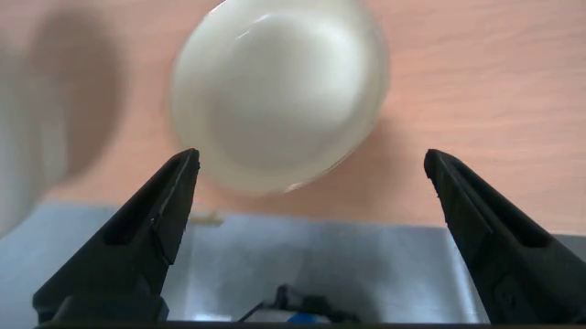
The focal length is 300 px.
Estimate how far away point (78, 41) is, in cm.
30.4
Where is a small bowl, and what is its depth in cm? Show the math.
Pixel: (278, 96)
Endpoints: (169, 98), (383, 98)
Size in pixels = 383 − 169 = 214 px
Actual size ≈ 17.2 cm
Depth = focal length × actual size / size in pixels = 300 × 17.2 / 214 = 24.1 cm
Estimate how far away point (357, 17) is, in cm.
22.6
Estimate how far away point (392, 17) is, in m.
0.219
